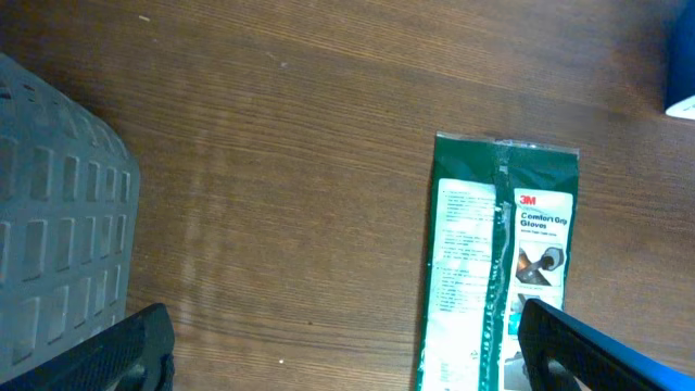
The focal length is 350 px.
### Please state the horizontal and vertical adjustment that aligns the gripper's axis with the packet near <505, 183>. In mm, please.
Aligning the claw with the packet near <505, 183> in the gripper frame takes 146 millimeters to the right and 61 millimeters down.

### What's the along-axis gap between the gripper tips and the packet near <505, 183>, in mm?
I'd say 229 millimeters.

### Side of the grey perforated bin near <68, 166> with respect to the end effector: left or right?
That's left.

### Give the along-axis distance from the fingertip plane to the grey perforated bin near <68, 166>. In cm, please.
It's 11.4 centimeters.

